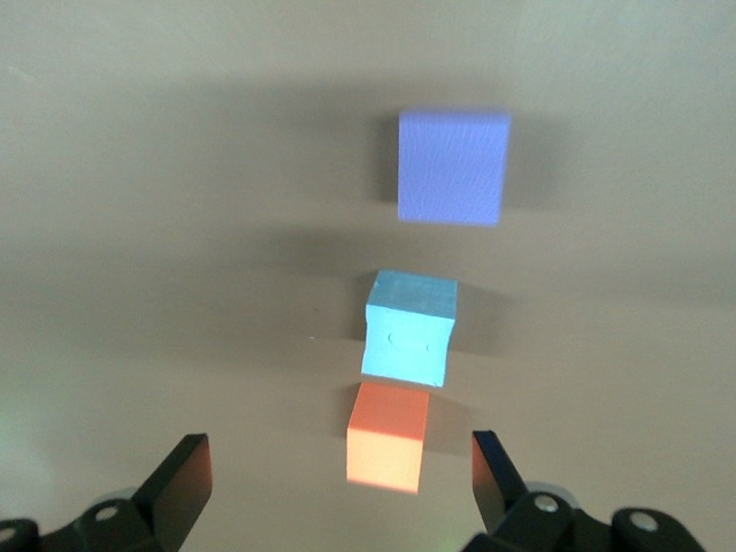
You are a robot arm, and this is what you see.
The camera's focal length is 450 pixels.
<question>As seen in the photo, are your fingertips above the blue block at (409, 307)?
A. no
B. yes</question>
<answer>A</answer>
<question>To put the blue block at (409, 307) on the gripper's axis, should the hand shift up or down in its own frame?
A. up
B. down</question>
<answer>A</answer>
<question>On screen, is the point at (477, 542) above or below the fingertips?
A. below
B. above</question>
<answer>A</answer>
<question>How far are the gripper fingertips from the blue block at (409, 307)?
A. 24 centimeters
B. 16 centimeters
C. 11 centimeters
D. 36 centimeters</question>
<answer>B</answer>
